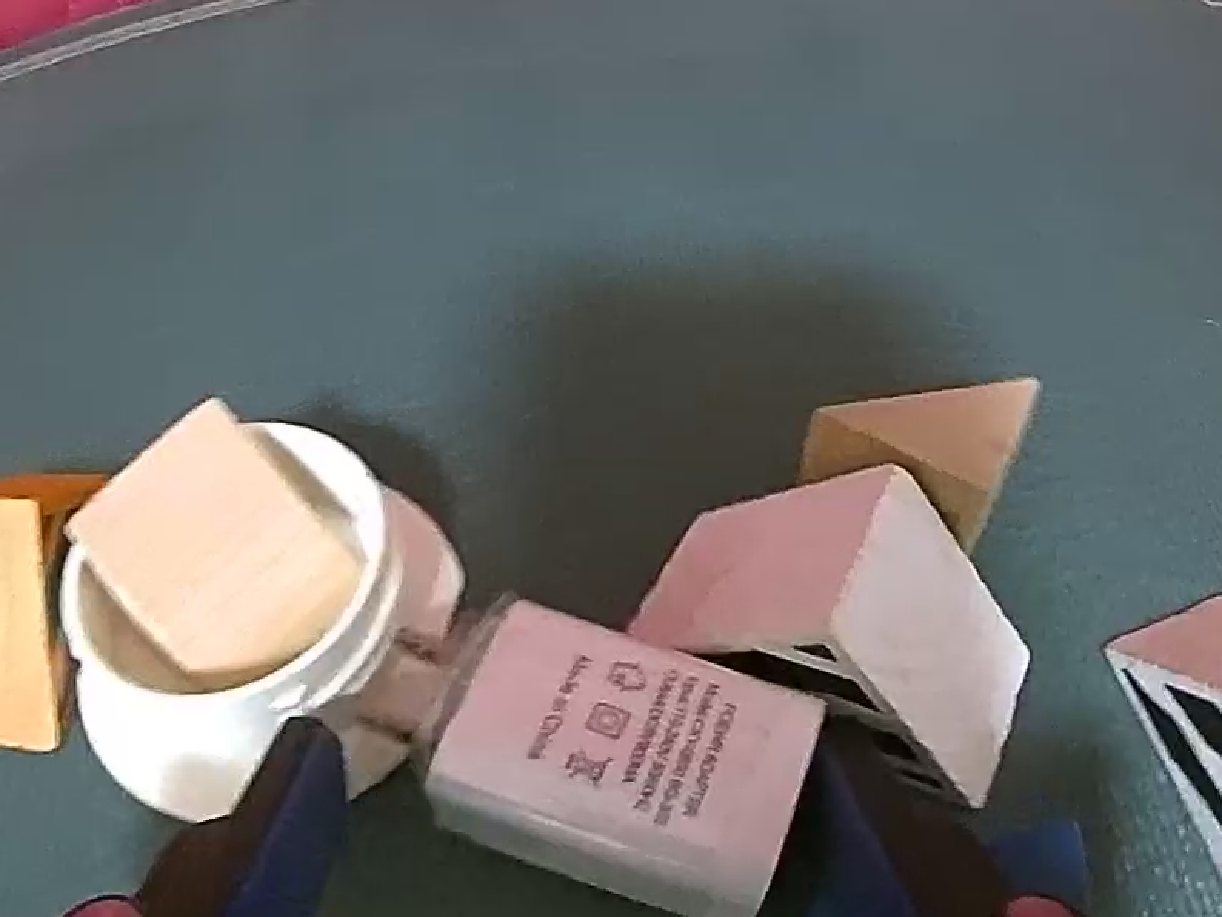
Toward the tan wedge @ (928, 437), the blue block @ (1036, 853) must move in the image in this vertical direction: up.
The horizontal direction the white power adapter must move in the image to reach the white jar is left.
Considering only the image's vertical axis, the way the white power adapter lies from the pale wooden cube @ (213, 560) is down.
